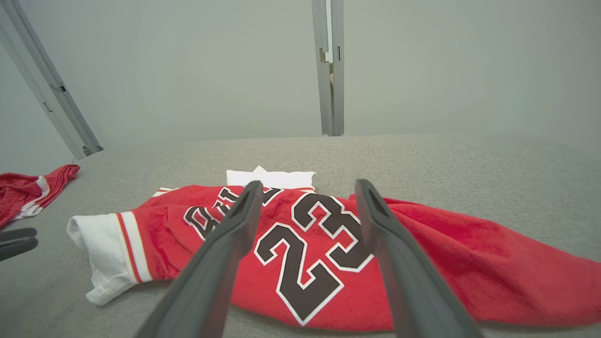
Checking: how far is the grey post near (324, 71) from my camera right now?
67.1 centimeters.
How far does the camera sit from the point at (468, 201)?
26.2 centimeters.
From where this photo was taken, how far away is the garment near (466, 263)?
16.5 centimeters.
In this photo, does the point at (119, 87) lie less than 40 centimeters from the point the shot was taken from?
No.
whats closer to the camera the point at (166, 228) or the point at (129, 141)
The point at (166, 228).
Need depth of the point at (281, 79) from the camera.
70.2 centimeters.
